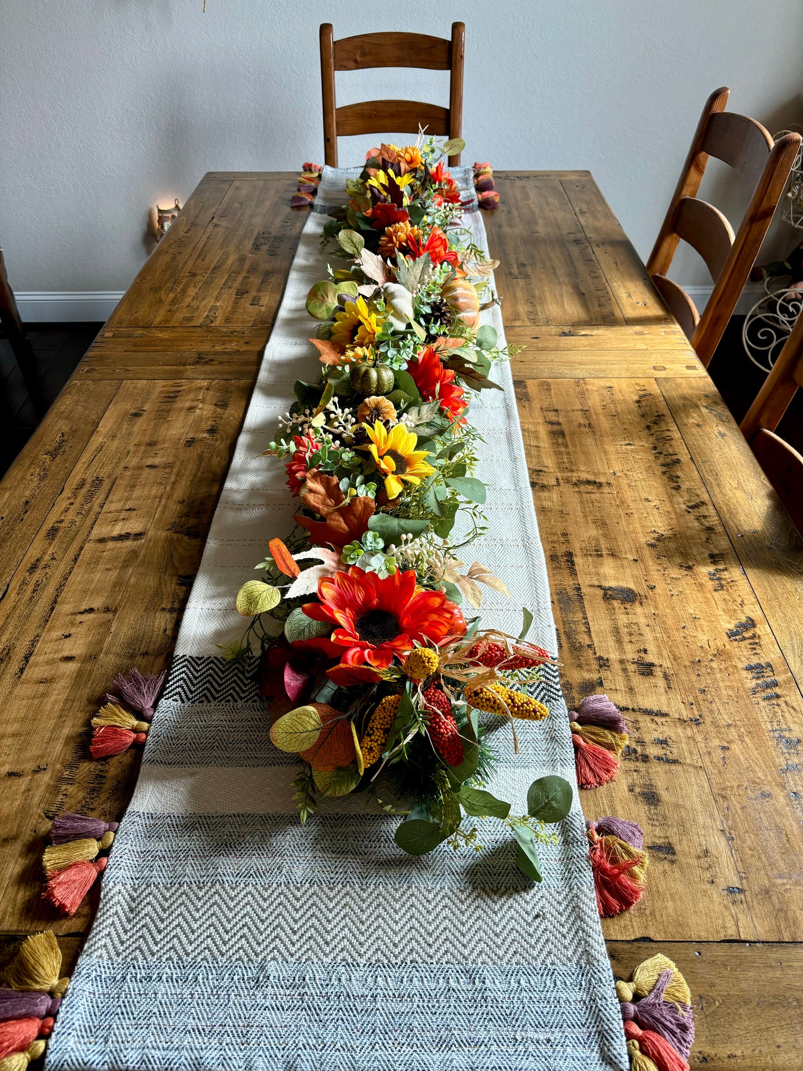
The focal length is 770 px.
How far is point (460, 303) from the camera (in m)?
1.173
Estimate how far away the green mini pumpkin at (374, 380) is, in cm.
94.0
